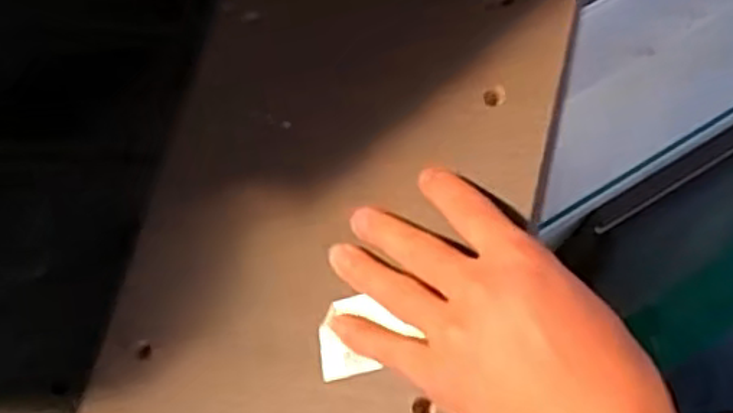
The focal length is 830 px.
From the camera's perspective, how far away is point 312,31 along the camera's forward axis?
52.7cm

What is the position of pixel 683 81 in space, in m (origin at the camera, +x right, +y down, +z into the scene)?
(0.262, -0.103, 0.697)

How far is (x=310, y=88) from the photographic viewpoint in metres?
0.507

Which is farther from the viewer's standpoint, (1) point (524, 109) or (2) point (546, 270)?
(1) point (524, 109)

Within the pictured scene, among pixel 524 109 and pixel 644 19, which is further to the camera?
pixel 644 19

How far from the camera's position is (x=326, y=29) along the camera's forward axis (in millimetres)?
524

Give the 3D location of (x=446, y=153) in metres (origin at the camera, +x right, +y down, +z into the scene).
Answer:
(0.042, -0.028, 0.442)

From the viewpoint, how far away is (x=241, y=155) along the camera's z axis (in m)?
0.504

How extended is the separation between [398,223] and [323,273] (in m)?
0.055

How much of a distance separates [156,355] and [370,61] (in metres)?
0.212

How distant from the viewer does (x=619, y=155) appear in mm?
724

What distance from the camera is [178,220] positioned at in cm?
51.3

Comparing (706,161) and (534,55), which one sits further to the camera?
(706,161)

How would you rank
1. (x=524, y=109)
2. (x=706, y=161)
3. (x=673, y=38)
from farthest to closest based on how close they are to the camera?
(x=706, y=161)
(x=673, y=38)
(x=524, y=109)

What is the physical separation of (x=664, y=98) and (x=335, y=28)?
1.047ft

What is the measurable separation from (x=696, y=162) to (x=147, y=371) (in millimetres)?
628

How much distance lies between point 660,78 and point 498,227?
354 mm

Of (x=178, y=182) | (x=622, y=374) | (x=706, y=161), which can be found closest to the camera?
(x=622, y=374)

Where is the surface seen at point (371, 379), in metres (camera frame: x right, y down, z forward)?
(0.002, 0.085, 0.407)

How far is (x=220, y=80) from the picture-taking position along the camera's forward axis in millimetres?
534

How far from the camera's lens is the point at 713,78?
72.8 cm

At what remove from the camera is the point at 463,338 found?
1.145 feet

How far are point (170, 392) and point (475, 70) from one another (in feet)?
0.791
